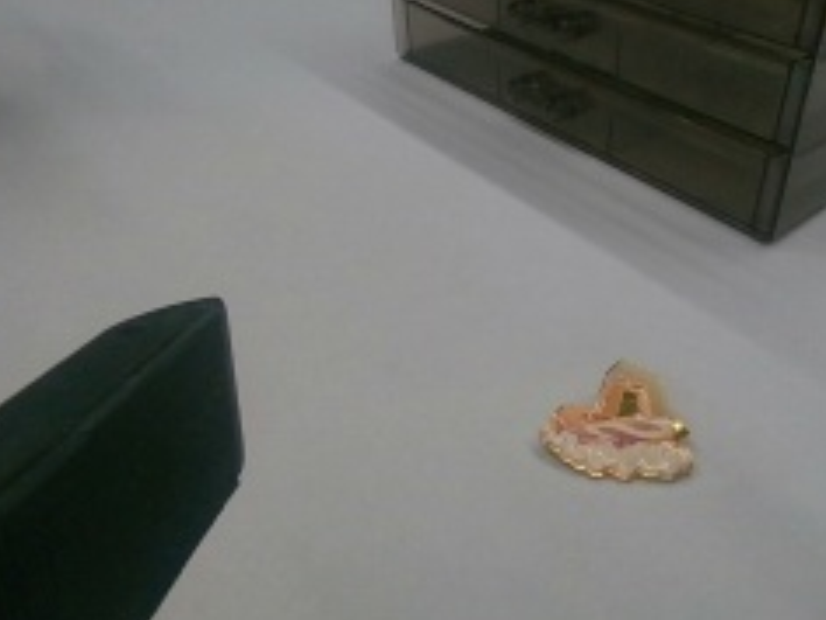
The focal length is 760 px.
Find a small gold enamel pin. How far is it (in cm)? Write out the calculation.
Pixel: (614, 439)
Endpoints: (580, 471), (667, 406)
Span in pixels = sqrt((667 - 580)^2 + (471 - 406)^2) = 109 px
Physical span: about 2.8 cm
Distance = focal length * physical span / span in pixels = 760 * 2.8 / 109 = 19.5 cm
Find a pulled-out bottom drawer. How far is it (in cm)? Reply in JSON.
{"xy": [708, 162], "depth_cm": 27.7}
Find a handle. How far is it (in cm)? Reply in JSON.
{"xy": [533, 89], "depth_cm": 33.4}
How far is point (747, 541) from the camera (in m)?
0.176
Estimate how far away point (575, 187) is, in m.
0.303
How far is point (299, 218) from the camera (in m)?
0.283
